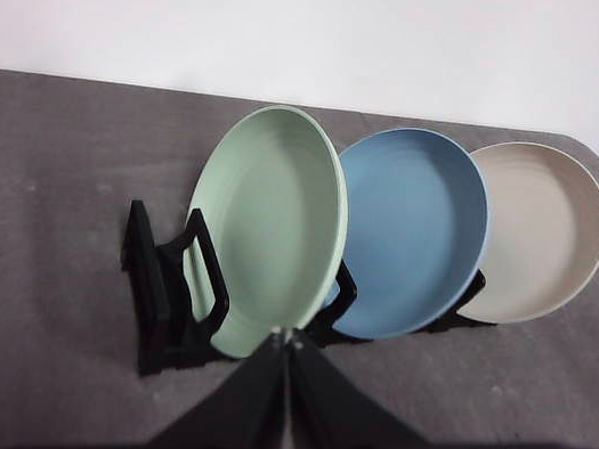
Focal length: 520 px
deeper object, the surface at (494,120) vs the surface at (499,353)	the surface at (494,120)
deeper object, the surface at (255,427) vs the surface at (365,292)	the surface at (365,292)
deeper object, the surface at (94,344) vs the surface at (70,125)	the surface at (70,125)
